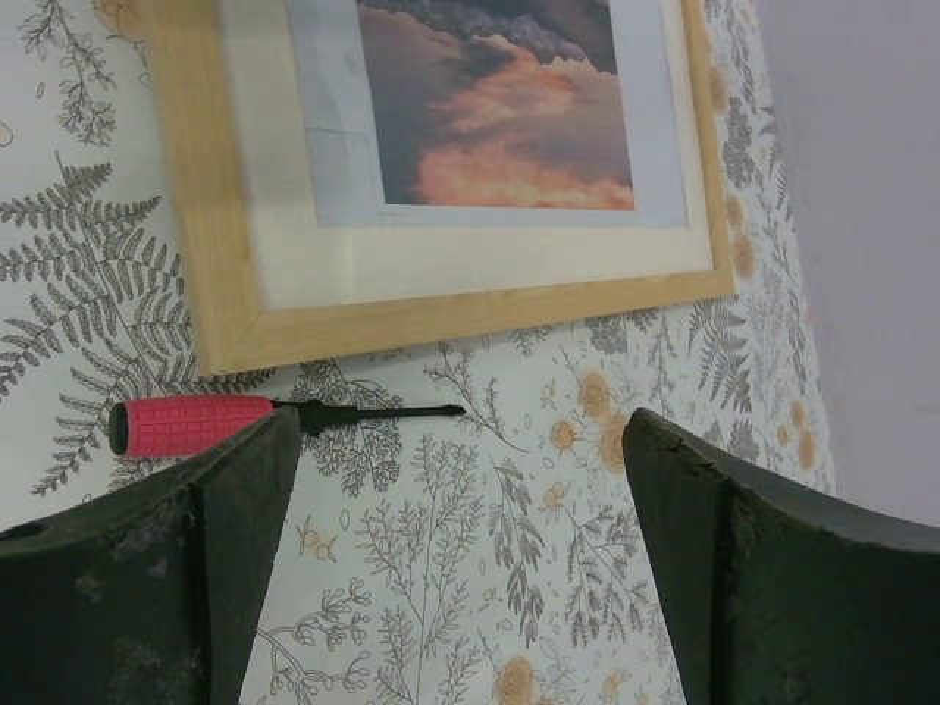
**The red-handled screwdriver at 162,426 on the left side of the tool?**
Yes

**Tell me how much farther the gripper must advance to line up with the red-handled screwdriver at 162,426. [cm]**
2.7 cm

